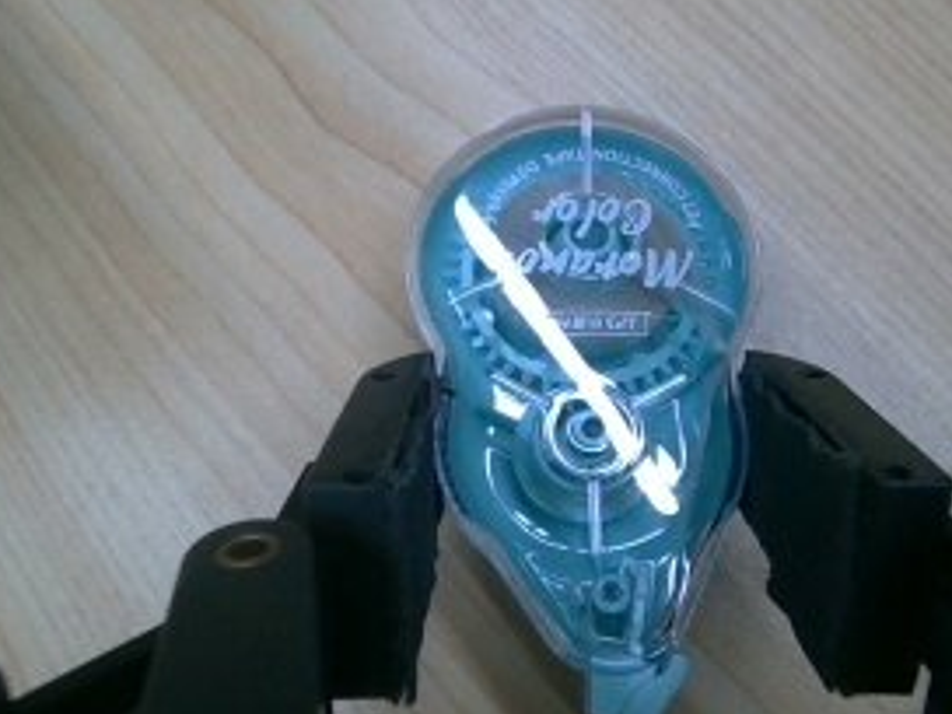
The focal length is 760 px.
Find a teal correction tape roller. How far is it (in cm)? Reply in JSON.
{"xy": [579, 278], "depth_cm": 9.4}
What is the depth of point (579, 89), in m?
0.140
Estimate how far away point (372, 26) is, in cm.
14.3
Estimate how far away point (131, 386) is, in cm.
12.6
